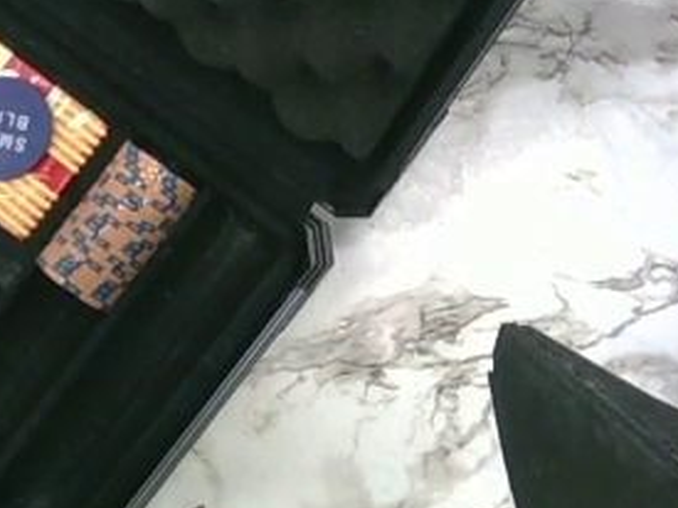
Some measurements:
Q: How far from the spot at pixel x=348, y=427 is the spot at pixel x=255, y=38? I need it in millimeters. Format: JSON
A: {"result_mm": 181}
Q: So how far away from us is the spot at pixel x=457, y=435 in this picture? I need it in millimeters. Format: JSON
A: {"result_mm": 446}
Q: Please report the distance between the lens and the spot at pixel x=255, y=38. I need it in millimeters. Format: JSON
A: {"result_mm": 384}
Q: For the spot at pixel x=573, y=459 and the spot at pixel x=634, y=146, whose distance to the camera is larger? Format: JSON
A: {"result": "spot at pixel x=634, y=146"}
Q: How far apart are the spot at pixel x=573, y=459 and the spot at pixel x=299, y=240 in real space, point to point? I need it in millimeters. Format: JSON
A: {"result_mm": 295}
Q: Estimate the camera's range to the spot at pixel x=348, y=427. I need it in millimeters. Format: JSON
A: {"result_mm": 446}
Q: Taking 700 mm as the threshold, is the spot at pixel x=299, y=240 beyond it from the camera? Format: JSON
A: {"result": false}
